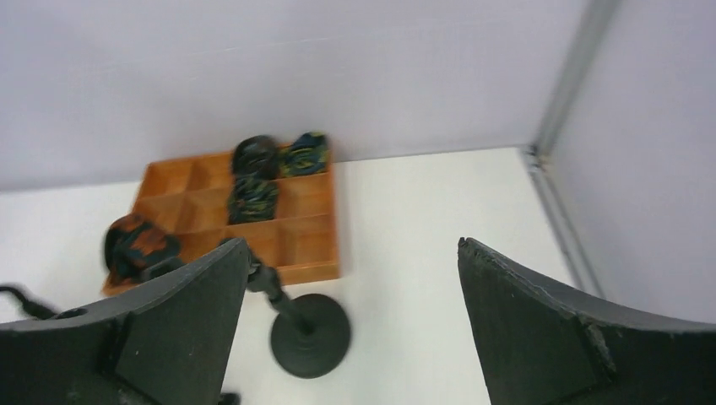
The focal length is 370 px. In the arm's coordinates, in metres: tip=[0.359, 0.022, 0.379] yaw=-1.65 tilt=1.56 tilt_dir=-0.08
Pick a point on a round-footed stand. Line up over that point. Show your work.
Round-footed stand: pixel (309, 353)
Where the gripper would land: below the picture
Error right in the picture: about -0.098 m
Error up in the picture: about 0.062 m
Picture right, in the arm's axes = (cos(yaw), sin(yaw)) = (cos(-1.65), sin(-1.65)) = (-0.079, -0.997)
Picture up, in the arm's axes = (-sin(yaw), cos(yaw)) = (0.997, -0.079)
Move = error right * picture right + error up * picture up = -0.098 * (-0.079, -0.997) + 0.062 * (0.997, -0.079) = (0.070, 0.093) m
Goal = tip + move = (0.359, 0.022) + (0.070, 0.093) = (0.429, 0.115) m
Length of the move = sqrt(0.070^2 + 0.093^2) = 0.116 m
Lined up before moving (within 0.02 m)? 0.116 >= 0.02, so no
